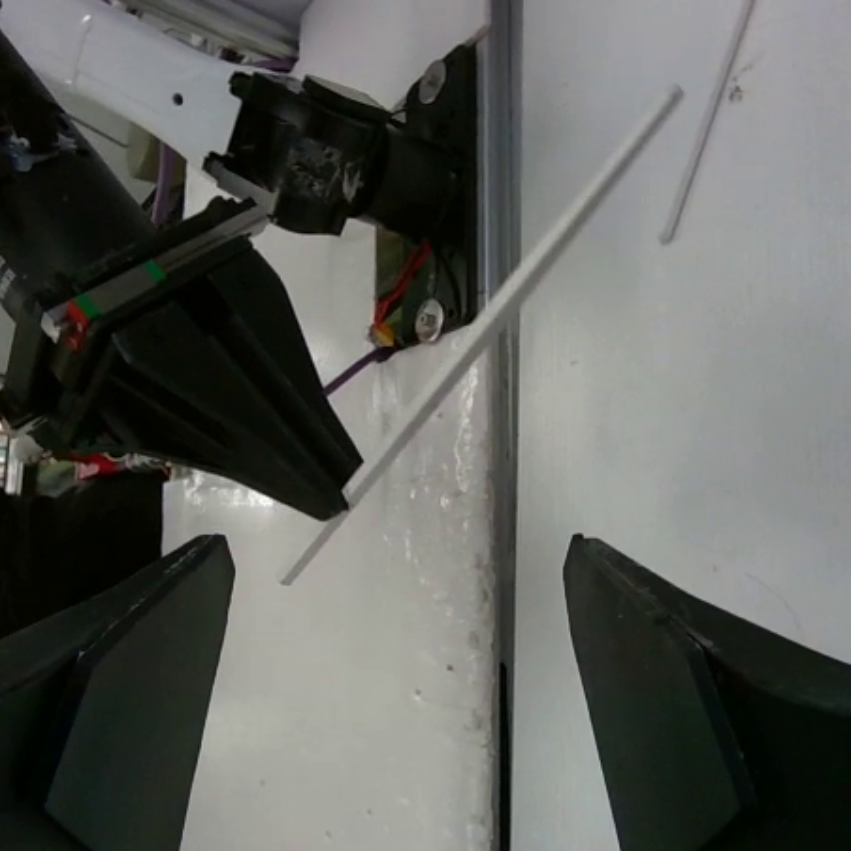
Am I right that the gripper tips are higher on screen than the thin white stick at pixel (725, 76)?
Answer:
No.
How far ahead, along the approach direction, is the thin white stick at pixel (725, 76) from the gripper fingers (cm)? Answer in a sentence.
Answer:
Measured along the approach axis, the fingertips are short of the thin white stick at pixel (725, 76) by 26.9 centimetres.
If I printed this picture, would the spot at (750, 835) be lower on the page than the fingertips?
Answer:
Yes.
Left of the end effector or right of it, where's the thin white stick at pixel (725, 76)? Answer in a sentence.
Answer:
To center on the thin white stick at pixel (725, 76), the arm must translate right.
